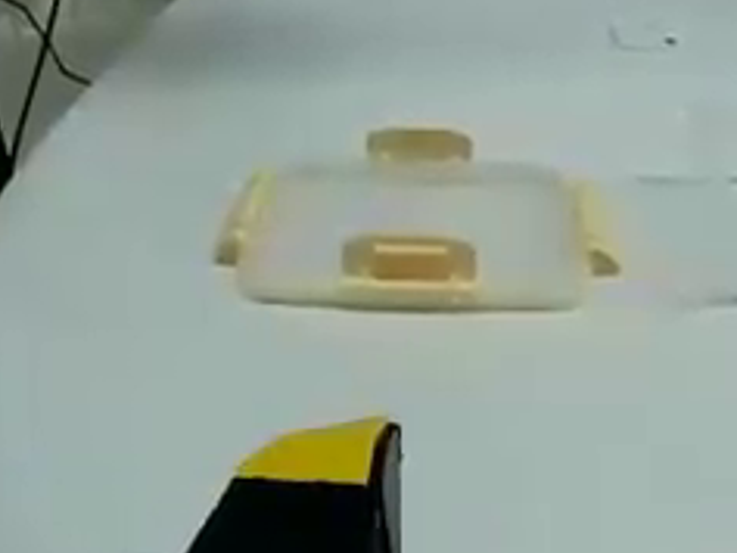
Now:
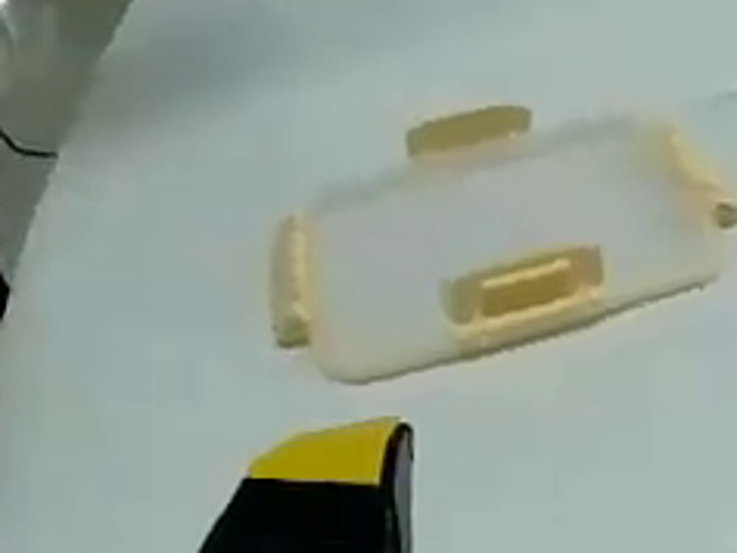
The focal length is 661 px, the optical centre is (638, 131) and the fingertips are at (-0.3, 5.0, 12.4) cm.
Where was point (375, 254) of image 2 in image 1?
[313, 218]
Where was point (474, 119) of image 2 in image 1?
[424, 136]
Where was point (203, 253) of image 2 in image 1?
[183, 183]
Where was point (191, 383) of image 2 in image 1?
[137, 271]
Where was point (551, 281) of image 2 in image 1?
[429, 262]
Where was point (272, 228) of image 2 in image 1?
[242, 179]
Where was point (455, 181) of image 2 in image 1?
[400, 186]
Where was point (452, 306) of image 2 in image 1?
[346, 259]
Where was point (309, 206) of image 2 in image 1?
[278, 171]
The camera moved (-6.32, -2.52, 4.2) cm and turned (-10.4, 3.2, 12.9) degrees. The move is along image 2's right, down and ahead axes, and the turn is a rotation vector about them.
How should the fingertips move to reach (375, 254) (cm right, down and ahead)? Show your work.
Same point in image 1: (313, 218)
Lens distortion: too large to triangulate
Estimated depth: about 26.7 cm
Right of the camera: about -11.4 cm
Down from the camera: about 5.3 cm
From the fingertips = (right, down, depth) - fingertips = (-11.4, 5.3, 26.7) - (-0.3, 5.0, 12.4) = (-11.1, 0.3, 14.3) cm
Between the fingers? no
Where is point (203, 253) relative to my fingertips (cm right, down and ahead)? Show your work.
Same point in image 1: (183, 183)
Lens distortion: too large to triangulate
Estimated depth: about 26.3 cm
Right of the camera: about -20.9 cm
Down from the camera: about 5.9 cm
From the fingertips = (right, down, depth) - fingertips = (-20.9, 5.9, 26.3) - (-0.3, 5.0, 12.4) = (-20.6, 0.9, 13.9) cm
Between the fingers? no
